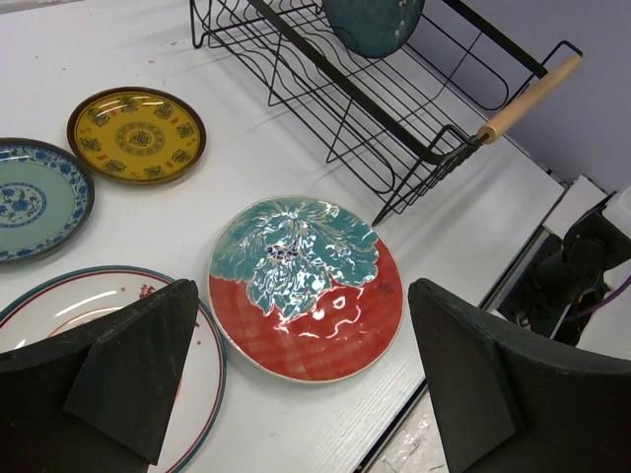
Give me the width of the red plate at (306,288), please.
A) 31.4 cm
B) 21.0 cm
B) 21.0 cm
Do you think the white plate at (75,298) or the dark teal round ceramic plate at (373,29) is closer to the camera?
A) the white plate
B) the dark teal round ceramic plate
A) the white plate
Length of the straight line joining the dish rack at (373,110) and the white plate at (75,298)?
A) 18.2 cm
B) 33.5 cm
B) 33.5 cm
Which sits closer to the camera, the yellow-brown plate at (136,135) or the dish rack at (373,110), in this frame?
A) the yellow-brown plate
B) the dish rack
B) the dish rack
